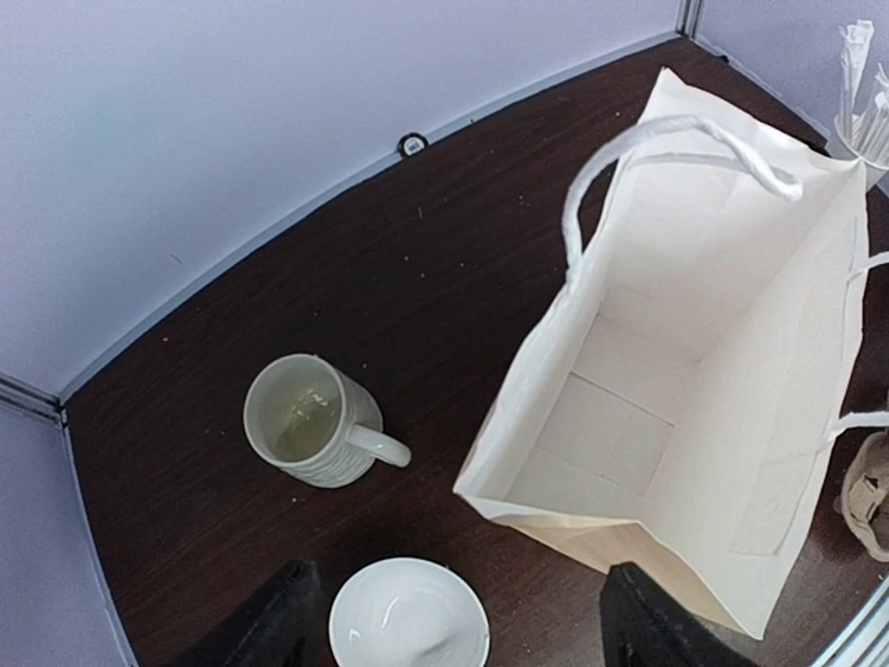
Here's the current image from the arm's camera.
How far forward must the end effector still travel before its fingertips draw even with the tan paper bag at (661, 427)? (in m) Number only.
0.257

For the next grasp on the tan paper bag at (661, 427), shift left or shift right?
right

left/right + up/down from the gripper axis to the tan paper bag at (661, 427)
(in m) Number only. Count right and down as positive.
[0.177, 0.134]

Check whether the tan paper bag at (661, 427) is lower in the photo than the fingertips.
no

